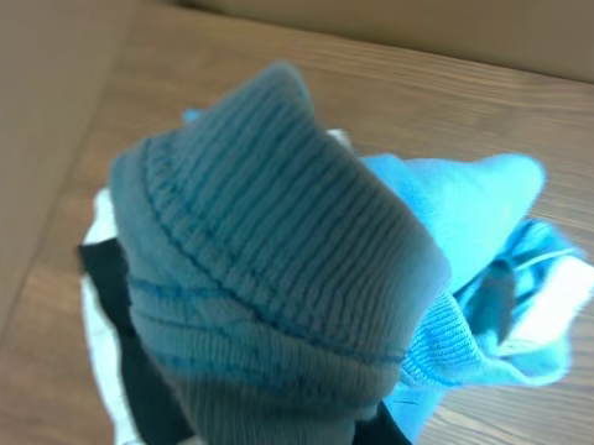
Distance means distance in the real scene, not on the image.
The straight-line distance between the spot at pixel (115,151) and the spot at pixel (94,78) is 11 cm.
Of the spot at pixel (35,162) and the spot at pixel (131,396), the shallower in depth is the spot at pixel (131,396).
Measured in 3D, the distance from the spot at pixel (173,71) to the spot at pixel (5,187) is 24 cm.
